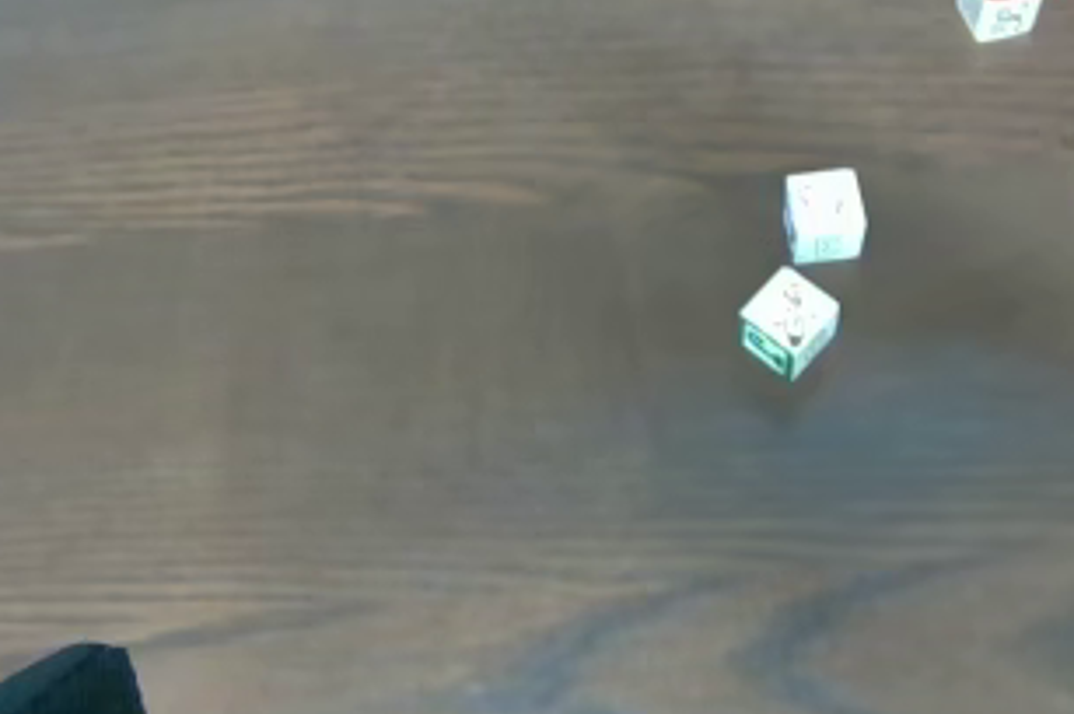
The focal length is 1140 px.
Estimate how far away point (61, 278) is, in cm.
52.7
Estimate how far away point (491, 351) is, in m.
0.499
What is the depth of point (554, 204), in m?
0.532
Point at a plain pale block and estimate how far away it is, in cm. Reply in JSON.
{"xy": [823, 194], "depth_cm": 49.2}
